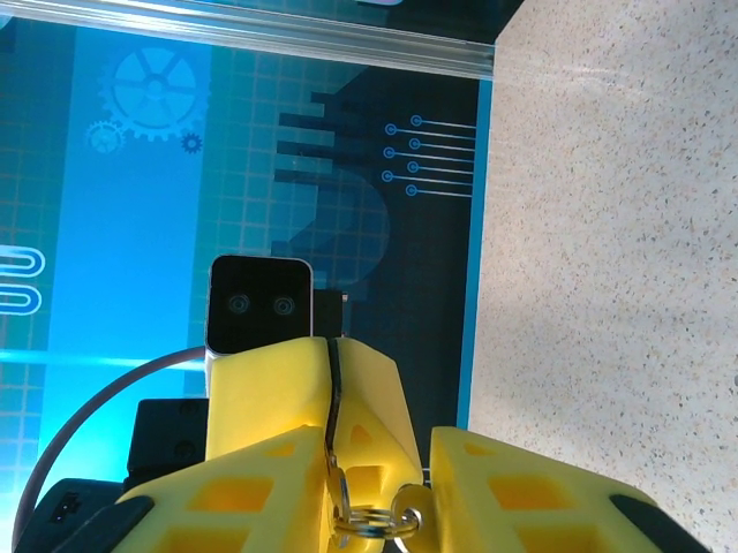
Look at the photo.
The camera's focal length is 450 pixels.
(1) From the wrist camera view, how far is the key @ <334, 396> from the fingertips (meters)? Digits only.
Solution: 0.015
